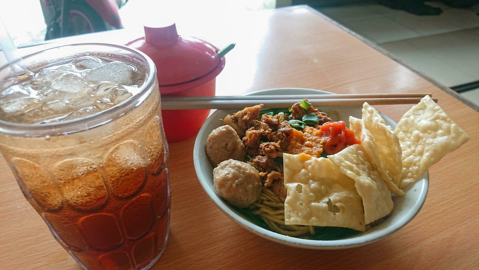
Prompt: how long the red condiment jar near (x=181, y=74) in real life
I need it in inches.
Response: Around 3.5 in, longest side.

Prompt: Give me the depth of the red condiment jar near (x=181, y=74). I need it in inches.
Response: I'd say 12.5 in.

